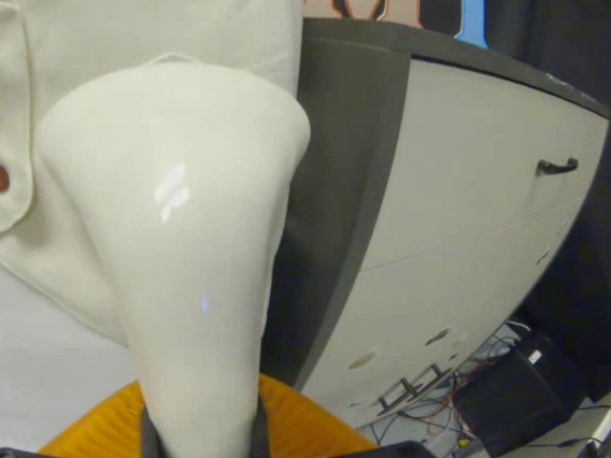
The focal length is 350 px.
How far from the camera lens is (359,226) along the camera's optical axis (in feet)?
0.62

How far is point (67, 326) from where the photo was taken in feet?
0.50

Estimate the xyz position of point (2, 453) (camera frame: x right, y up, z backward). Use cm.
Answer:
(-6.9, -6.7, -4.4)

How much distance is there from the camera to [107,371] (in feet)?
0.59

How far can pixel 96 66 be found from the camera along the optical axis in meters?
0.11

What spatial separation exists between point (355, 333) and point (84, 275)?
0.21m

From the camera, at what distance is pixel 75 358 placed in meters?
0.17

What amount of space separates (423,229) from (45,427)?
335mm

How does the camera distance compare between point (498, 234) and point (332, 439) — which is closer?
point (332, 439)

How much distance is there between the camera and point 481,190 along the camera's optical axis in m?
0.23

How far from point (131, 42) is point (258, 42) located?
0.182ft

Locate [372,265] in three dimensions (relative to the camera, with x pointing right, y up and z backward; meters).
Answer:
(0.043, -0.025, -0.217)

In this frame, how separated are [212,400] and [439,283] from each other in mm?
244

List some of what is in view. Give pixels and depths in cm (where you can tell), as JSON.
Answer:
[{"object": "dark box", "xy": [517, 397]}, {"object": "steamer", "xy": [181, 262]}, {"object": "cabinet", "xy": [480, 197], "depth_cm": 23.6}]

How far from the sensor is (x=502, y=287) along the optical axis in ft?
1.42

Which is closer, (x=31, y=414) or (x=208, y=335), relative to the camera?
(x=208, y=335)

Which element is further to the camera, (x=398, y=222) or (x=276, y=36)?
(x=398, y=222)

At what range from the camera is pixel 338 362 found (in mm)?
314
